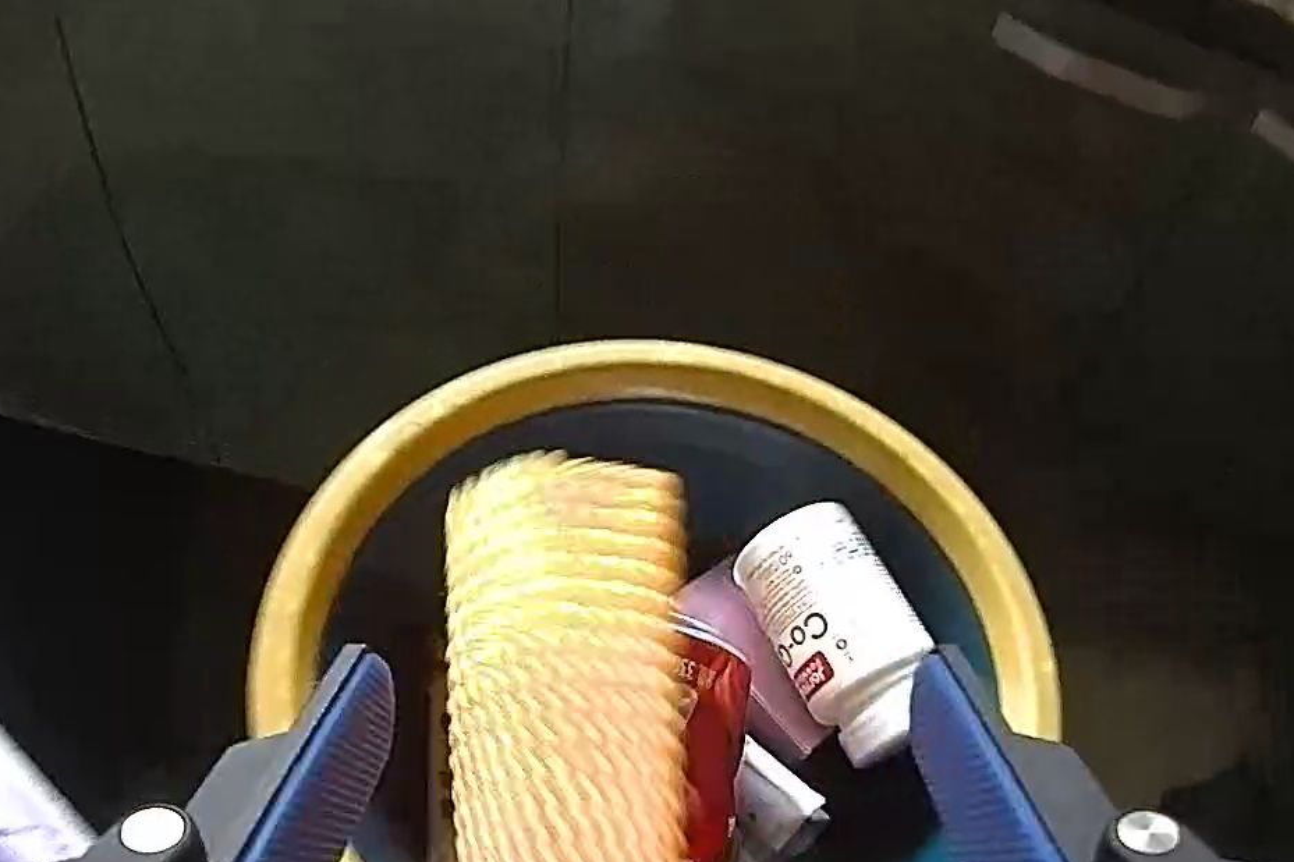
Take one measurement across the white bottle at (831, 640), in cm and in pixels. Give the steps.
Actual size ≈ 4.6 cm
Edge pixels: (786, 671), (903, 593)
Size in pixels = √((903 − 786)² + (671 − 593)²) = 141 px
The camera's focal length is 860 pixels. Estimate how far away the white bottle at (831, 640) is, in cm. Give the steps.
Depth = focal length × actual size ÷ size in pixels = 860 × 4.6 ÷ 141 = 28.1 cm
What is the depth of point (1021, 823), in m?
0.078
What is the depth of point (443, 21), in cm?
46.6
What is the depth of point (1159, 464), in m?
0.665
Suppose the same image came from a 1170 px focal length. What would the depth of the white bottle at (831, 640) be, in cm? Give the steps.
Depth = focal length × actual size ÷ size in pixels = 1170 × 4.6 ÷ 141 = 38.2 cm
